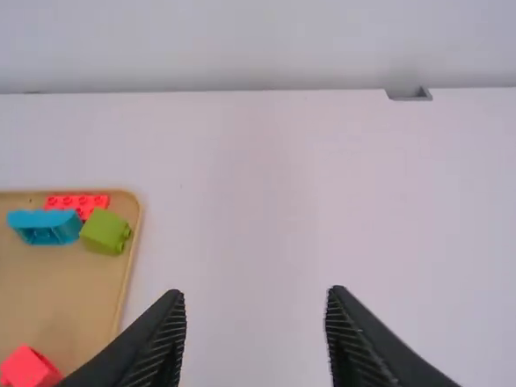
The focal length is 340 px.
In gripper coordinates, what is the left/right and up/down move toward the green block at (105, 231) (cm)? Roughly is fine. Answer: The gripper should go 14 cm left and 11 cm down.
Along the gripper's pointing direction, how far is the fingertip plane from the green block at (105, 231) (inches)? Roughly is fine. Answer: The green block at (105, 231) is 8 in ahead.
